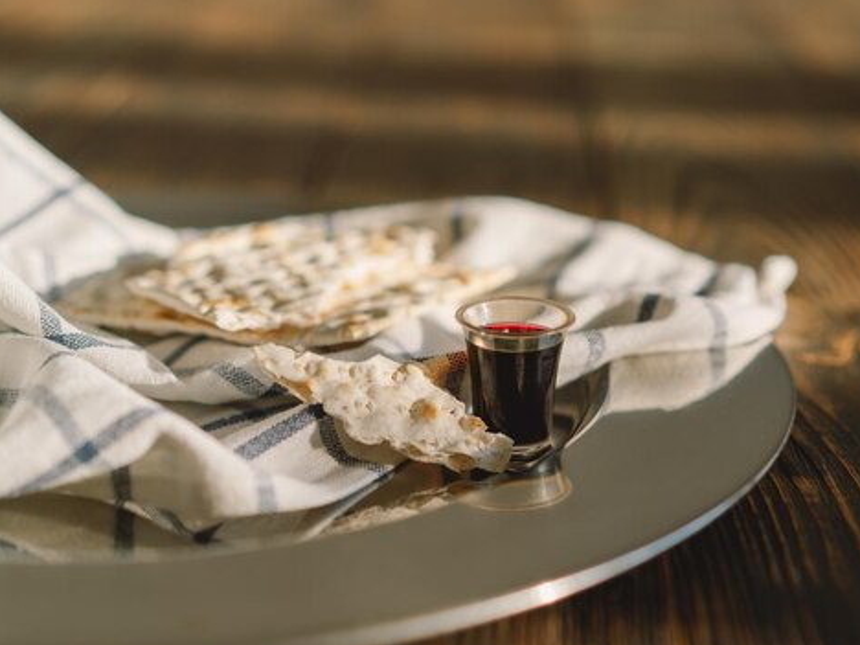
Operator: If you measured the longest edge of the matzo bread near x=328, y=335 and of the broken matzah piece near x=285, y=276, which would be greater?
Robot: the matzo bread
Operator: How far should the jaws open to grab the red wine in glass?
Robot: 21 mm
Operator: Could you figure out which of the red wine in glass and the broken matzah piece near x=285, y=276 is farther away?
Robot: the broken matzah piece
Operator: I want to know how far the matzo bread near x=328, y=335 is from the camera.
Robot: 548 mm
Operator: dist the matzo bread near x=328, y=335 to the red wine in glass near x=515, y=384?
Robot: 71 mm
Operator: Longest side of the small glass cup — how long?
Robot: 40 mm
